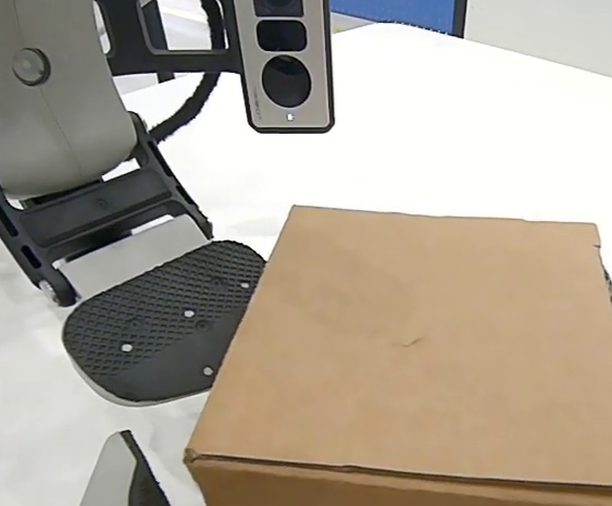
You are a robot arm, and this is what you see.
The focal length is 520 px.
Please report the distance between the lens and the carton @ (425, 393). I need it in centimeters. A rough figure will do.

approximately 9 cm

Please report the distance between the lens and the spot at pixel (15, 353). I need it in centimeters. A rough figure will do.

approximately 24 cm

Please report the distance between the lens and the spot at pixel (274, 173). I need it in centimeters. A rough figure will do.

approximately 36 cm

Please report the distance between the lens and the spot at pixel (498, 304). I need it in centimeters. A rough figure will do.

approximately 11 cm

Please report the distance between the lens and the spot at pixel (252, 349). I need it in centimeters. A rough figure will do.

approximately 11 cm

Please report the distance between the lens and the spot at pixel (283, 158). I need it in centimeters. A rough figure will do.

approximately 37 cm

